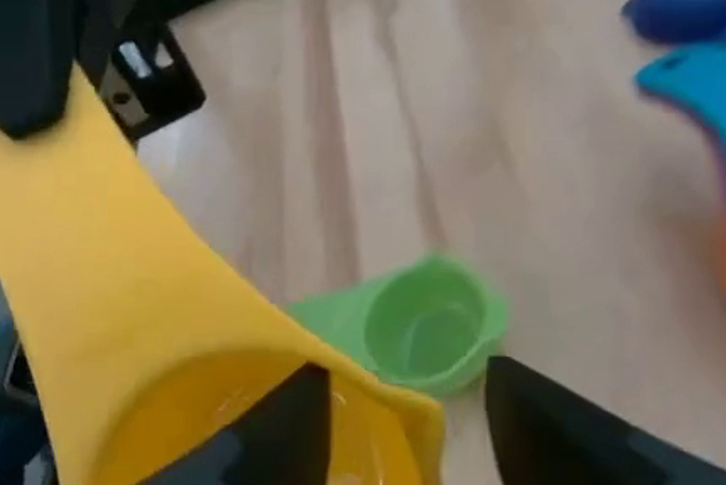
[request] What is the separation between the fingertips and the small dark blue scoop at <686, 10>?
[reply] From the fingertips, the distance to the small dark blue scoop at <686, 10> comes to 29.8 centimeters.
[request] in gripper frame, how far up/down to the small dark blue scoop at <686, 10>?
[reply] The up/down move of the end effector in its own frame that lines it up with the small dark blue scoop at <686, 10> is 9.1 centimeters up.
